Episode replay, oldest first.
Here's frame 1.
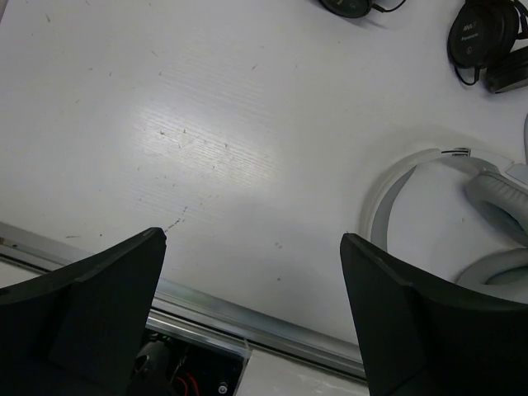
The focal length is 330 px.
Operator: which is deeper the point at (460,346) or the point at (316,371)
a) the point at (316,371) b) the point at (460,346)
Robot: a
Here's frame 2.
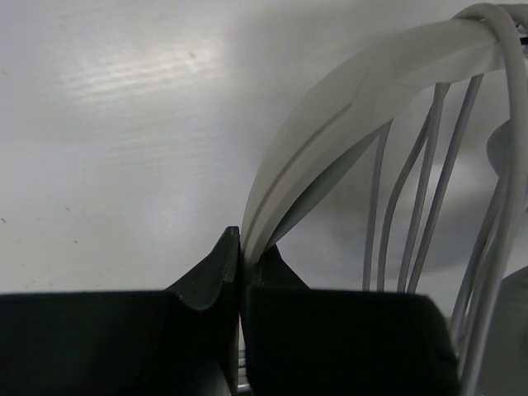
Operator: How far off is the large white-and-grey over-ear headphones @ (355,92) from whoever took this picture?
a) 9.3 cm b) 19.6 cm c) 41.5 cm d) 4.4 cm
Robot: a
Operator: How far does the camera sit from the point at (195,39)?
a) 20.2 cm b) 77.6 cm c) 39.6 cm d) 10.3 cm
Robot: a
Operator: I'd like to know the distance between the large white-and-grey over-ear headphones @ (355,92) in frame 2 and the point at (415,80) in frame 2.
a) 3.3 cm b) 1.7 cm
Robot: b
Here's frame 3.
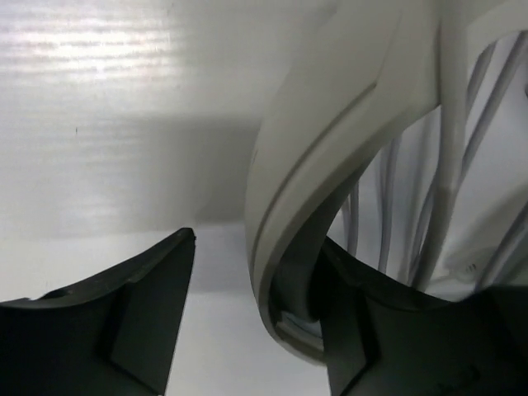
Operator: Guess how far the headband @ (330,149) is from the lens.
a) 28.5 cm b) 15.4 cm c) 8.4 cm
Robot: c
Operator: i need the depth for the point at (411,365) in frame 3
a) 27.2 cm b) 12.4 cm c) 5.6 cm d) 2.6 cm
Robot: c
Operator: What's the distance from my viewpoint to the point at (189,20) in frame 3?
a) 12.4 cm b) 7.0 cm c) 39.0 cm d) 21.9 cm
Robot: a
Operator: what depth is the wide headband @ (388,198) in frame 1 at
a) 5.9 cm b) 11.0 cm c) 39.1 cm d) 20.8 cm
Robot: c
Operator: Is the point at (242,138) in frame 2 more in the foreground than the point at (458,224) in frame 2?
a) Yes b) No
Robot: a
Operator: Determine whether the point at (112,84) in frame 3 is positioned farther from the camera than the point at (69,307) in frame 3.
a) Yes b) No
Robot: a
